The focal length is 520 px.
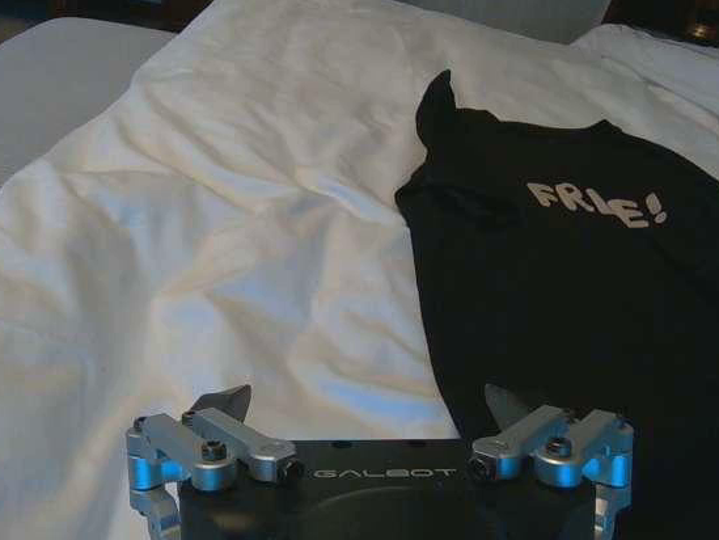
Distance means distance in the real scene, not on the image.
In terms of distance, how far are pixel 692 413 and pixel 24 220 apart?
47.9 centimetres

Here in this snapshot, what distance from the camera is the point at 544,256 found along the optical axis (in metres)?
0.483

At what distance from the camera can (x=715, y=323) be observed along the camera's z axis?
44.9 centimetres

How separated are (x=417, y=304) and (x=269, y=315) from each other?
0.354 feet

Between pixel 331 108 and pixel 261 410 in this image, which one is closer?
pixel 261 410

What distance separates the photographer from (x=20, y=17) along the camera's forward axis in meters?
2.614

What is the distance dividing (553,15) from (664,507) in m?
3.698

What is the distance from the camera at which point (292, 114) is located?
631 mm

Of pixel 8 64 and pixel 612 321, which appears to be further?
pixel 8 64

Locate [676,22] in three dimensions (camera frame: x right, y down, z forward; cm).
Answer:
(183.7, -143.3, 306.4)

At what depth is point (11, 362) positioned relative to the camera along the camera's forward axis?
0.870 ft

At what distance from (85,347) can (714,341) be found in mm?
471

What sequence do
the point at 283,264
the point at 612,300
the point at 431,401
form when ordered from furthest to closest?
the point at 612,300
the point at 283,264
the point at 431,401

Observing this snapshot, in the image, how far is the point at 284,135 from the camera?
584 millimetres

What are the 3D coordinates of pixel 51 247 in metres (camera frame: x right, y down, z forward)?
(-0.209, -0.016, 0.341)

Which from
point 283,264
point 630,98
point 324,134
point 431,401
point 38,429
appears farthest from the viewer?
point 630,98

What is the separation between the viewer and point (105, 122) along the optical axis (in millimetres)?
549

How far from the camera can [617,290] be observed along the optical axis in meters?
0.464

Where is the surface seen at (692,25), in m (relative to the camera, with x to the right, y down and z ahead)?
(1.430, -1.051, 2.274)

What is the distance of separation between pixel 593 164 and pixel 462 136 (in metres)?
0.192

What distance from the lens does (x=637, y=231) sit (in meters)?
0.575

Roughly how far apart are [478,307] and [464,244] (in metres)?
0.083
